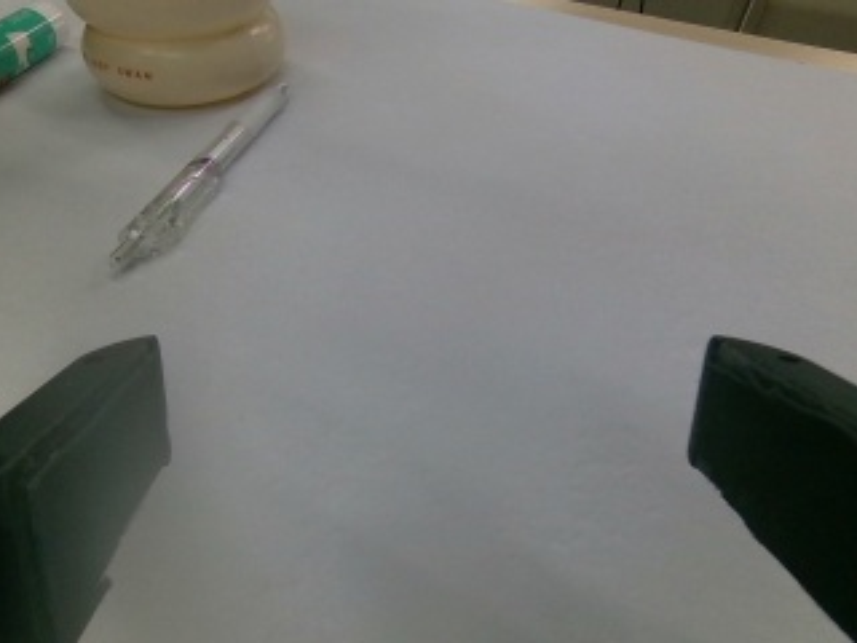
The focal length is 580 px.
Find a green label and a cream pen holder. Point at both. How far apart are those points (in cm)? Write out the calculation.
Green label: at (17, 41), depth ~ 31.0 cm
Cream pen holder: at (175, 52), depth ~ 26.3 cm
Offset in the image plane ~ 10.5 cm
Depth offset = 31.0 - 26.3 = 4.7 cm
Distance = sqrt(offset in the image plane**2 + depth offset**2) = sqrt(10.5**2 + 4.7**2) = 11.5 cm
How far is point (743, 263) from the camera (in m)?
0.199
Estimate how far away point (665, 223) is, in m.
0.216
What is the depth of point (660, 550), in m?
0.128
